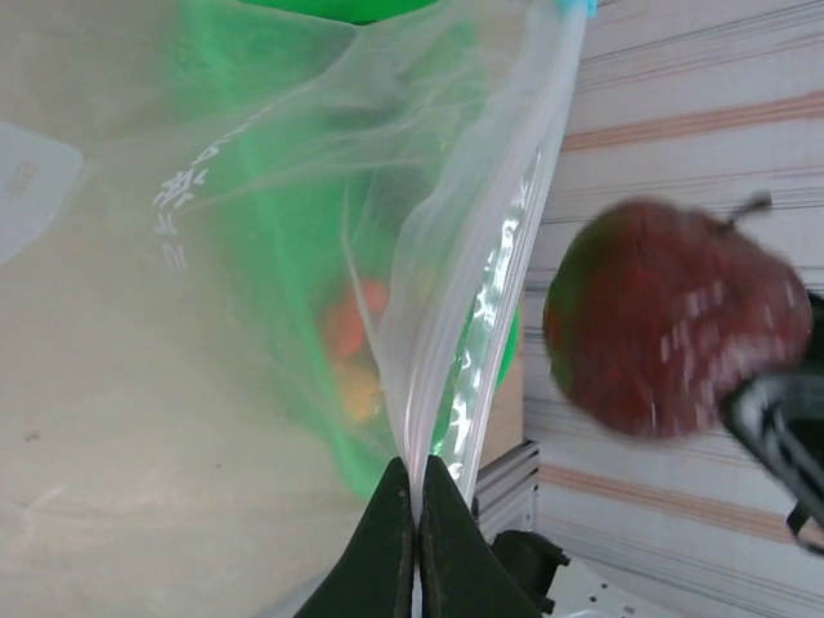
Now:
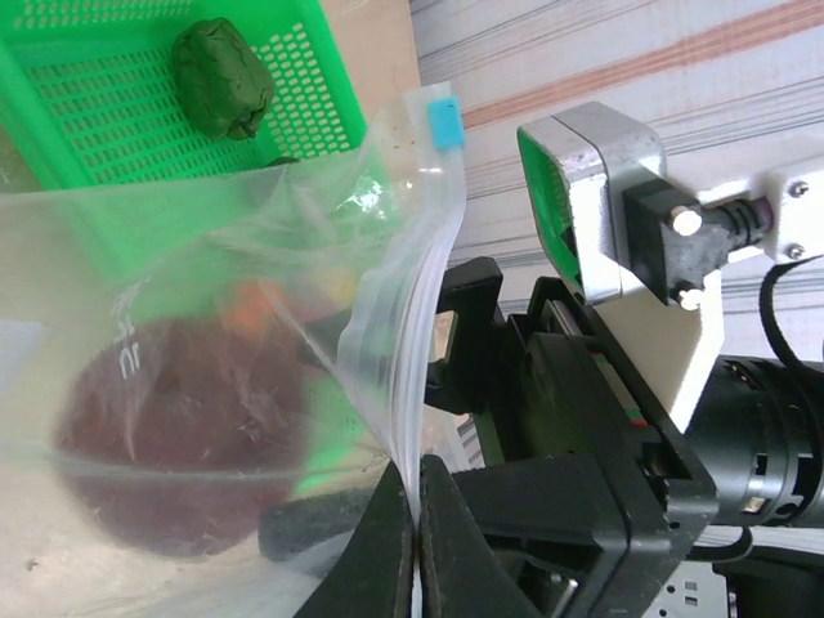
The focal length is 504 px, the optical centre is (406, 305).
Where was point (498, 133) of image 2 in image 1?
[596, 161]
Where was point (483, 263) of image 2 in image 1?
moved
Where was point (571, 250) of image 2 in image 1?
moved
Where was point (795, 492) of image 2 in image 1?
out of view
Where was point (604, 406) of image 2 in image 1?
moved
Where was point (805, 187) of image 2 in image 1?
out of view
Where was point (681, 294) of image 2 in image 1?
moved
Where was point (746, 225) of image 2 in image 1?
moved
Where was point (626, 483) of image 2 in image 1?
on the gripper
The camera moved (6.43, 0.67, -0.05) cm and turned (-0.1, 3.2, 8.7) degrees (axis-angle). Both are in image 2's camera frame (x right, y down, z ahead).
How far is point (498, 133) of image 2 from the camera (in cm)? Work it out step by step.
Same point in image 1: (596, 161)
Lens distortion: small
Corrected for the turn = (596, 161) rotated by (0.1, -3.2, -8.7) degrees = (541, 138)
Parallax in x = 541 − 498 = 43 px
Pixels from centre = 541 − 406 = 135 px
Depth = (focal length × move right − pixels from centre × move ahead) / parallax = (504 × 6.43 − 135 × (-0.05)) / 43 = (3240.72 − (-6.75)) / 43 = 3247.47 / 43 = 75.5 cm
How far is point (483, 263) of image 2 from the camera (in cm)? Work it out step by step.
Same point in image 1: it moved, so can't triangulate
Depth by eye ≈ 18.9 cm
